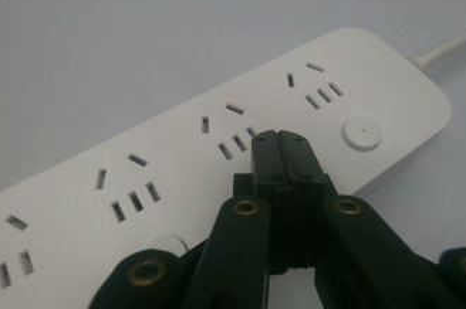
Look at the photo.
Query: How wide is the round button at <361, 128> from the gripper's point of view? No need to be exact. Reply in plain English.
Result: The width of the round button at <361, 128> is 14 millimeters.
Query: Which is at a greater distance from the camera, the power strip at <36, 243> or the round button at <361, 128>? Reply in plain English.
Result: Between the power strip at <36, 243> and the round button at <361, 128>, the greater distance from the camera belongs to the round button.
Query: how far is it the round button at <361, 128> to the power strip at <36, 243>
No need to be exact. Reply in plain English.
Result: Measured in 3D, the distance from the round button at <361, 128> to the power strip at <36, 243> is 119 millimeters.
